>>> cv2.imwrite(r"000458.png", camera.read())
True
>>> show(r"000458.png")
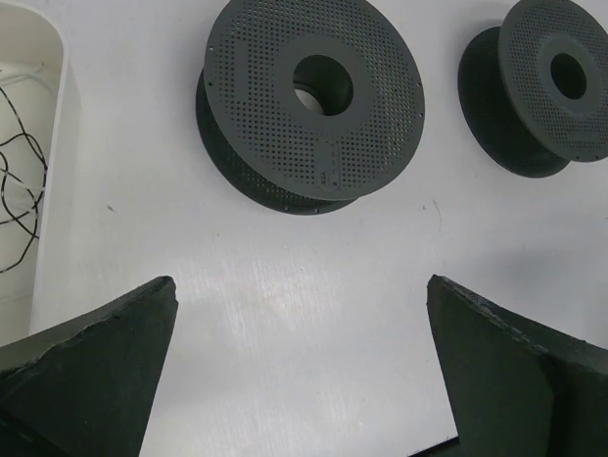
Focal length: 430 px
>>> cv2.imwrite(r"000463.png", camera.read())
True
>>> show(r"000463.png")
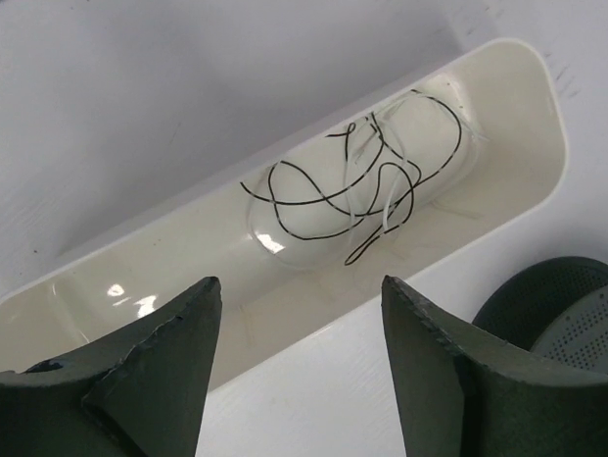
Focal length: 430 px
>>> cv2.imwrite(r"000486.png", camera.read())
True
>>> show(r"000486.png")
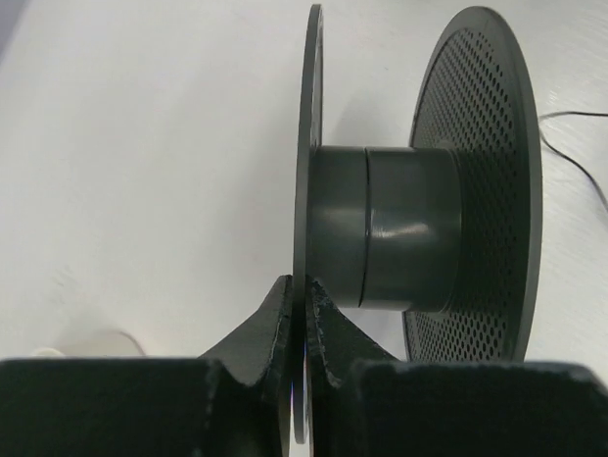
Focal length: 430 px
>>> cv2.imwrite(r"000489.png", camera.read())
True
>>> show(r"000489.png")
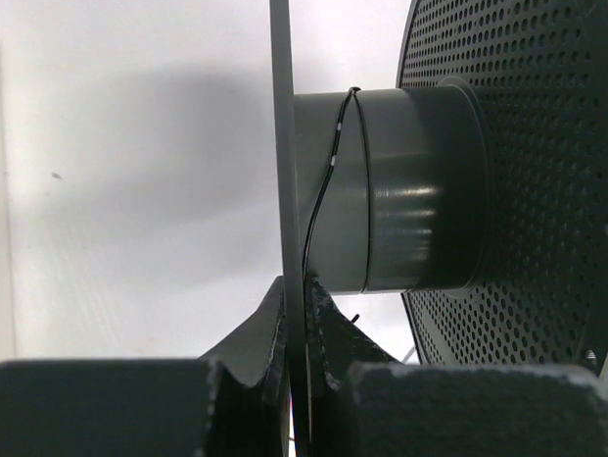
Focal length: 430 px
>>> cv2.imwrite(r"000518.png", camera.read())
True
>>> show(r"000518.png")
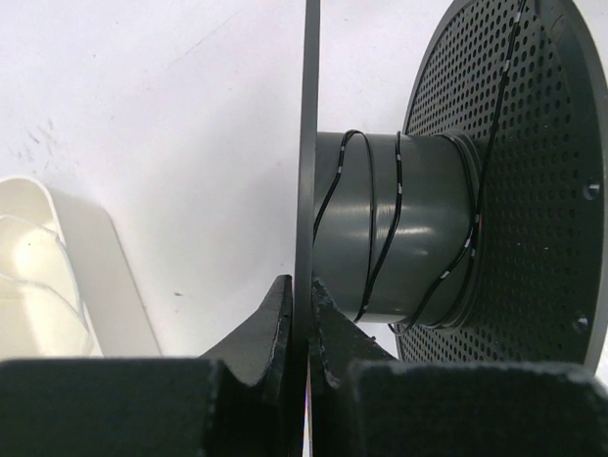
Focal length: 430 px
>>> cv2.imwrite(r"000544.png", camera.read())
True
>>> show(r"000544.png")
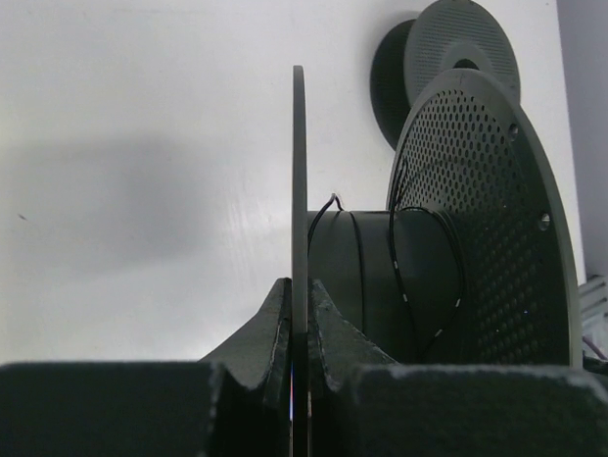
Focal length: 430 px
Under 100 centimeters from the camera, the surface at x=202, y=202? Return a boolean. True
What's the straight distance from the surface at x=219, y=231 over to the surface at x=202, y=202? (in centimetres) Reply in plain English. 3.4 centimeters or so.
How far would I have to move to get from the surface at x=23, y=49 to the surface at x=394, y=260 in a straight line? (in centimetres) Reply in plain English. About 37.1 centimeters.
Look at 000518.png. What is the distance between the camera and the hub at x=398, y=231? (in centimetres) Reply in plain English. Somewhere near 15.2 centimeters.
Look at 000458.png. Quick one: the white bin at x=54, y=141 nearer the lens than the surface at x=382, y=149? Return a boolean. True
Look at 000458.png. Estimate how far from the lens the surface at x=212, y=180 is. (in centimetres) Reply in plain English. Its depth is about 38.0 centimeters.
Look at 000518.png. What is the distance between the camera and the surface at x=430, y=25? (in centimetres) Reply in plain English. Roughly 35.7 centimeters.
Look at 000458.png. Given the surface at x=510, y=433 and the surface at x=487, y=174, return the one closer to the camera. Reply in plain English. The nearer one is the surface at x=510, y=433.
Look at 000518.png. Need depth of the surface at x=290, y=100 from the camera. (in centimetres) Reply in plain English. Its depth is about 36.3 centimeters.
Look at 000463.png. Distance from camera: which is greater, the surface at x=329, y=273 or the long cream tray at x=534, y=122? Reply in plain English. The surface at x=329, y=273, by depth.
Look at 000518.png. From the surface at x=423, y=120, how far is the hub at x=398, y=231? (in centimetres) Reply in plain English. approx 7.8 centimeters
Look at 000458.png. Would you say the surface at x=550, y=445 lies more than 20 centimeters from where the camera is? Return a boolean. False
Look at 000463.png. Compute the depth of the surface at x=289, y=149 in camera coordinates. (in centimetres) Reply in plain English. Estimated at 29.7 centimeters.
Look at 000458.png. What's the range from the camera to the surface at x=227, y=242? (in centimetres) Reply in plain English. I'd say 37.4 centimeters.
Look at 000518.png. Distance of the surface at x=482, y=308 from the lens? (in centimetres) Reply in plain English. It's 14.4 centimeters away.
